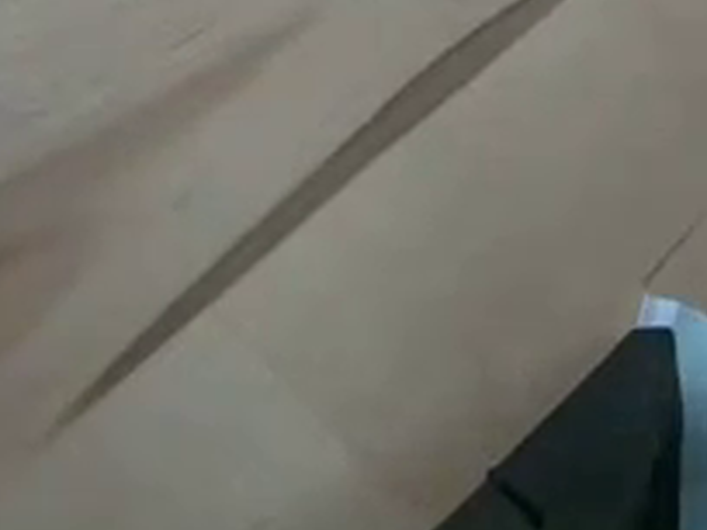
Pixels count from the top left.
Seen from the camera, the spot at pixel <656, 71> lies at a depth of five inches.
The scene depth at the spot at pixel <223, 168> is four inches.
Looking at the spot at pixel <220, 462> and the spot at pixel <632, 12>, what sits nearer the lens is the spot at pixel <220, 462>.
From where the picture was taken, the spot at pixel <140, 299> is about four inches away.
